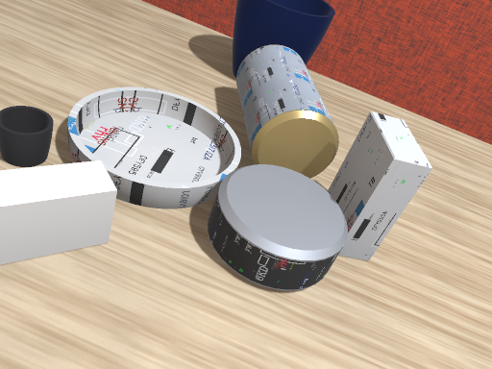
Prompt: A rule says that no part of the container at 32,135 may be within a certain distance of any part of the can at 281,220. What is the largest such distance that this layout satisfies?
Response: 0.11 metres

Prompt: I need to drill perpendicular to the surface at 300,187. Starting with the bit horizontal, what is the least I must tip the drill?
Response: 90 deg

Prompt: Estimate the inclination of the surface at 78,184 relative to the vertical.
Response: 90 deg

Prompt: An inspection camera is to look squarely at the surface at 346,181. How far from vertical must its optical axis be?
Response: 90 deg

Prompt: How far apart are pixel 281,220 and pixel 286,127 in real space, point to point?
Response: 0.08 metres

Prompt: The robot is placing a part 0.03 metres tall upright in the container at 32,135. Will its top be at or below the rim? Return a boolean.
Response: False

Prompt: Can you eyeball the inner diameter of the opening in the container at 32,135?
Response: 0.03 metres

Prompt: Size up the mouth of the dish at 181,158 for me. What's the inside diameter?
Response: 0.11 metres

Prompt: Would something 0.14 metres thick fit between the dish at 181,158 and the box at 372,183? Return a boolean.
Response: False

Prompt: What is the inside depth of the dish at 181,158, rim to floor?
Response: 0.02 metres

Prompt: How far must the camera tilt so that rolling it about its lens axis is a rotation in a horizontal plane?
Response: 54 deg

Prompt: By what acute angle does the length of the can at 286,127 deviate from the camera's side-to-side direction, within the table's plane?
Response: 83 deg

